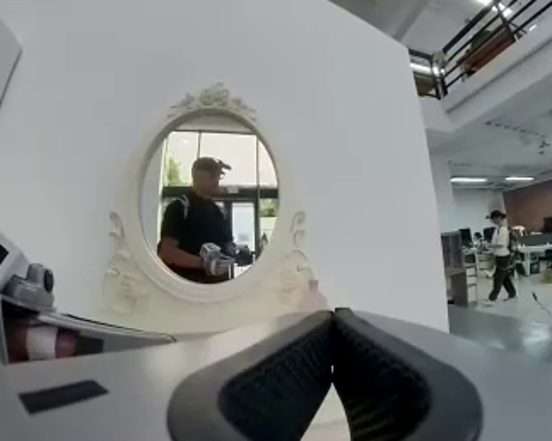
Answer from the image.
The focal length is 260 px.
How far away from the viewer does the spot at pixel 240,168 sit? 87.2 centimetres
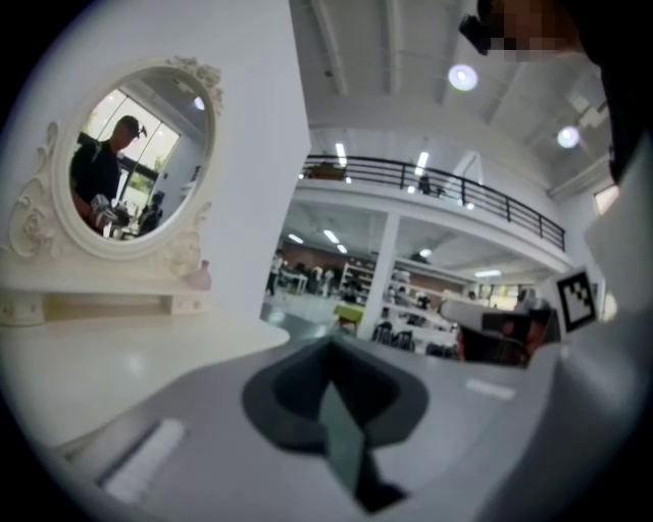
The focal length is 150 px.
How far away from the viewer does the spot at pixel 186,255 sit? 44.4 centimetres
